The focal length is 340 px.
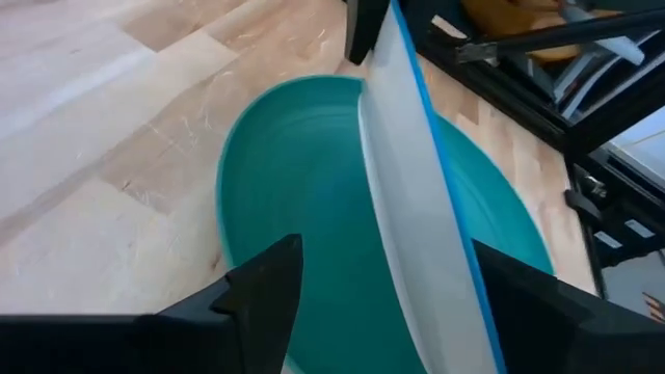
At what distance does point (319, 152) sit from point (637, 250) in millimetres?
590

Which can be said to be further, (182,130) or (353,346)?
(182,130)

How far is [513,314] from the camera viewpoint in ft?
0.228

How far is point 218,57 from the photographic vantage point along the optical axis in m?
0.279

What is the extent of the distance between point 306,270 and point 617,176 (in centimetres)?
52.8

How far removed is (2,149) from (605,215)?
695 mm

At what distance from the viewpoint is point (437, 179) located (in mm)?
81

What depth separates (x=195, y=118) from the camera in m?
0.235

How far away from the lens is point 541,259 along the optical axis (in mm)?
258

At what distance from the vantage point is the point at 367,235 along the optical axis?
0.235 meters

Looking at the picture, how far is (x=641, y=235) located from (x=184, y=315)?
0.686 metres

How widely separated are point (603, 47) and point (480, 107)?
2.252ft

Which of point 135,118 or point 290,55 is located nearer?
point 135,118

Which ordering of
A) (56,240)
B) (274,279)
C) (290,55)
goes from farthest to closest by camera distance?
(290,55)
(56,240)
(274,279)

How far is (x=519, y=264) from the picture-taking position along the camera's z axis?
79mm

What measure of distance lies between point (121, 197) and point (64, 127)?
0.055 m

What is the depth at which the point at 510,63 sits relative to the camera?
1.692ft

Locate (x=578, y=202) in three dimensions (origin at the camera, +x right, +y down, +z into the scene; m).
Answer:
(0.303, 0.015, 0.416)

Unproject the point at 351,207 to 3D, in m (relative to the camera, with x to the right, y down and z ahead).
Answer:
(0.012, 0.012, 0.242)

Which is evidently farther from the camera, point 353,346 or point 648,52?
point 648,52

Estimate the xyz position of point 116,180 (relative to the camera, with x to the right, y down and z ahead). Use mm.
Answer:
(-122, -5, 187)

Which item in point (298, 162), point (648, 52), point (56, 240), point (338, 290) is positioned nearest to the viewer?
point (56, 240)

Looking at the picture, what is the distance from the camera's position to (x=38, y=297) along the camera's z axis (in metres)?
0.145
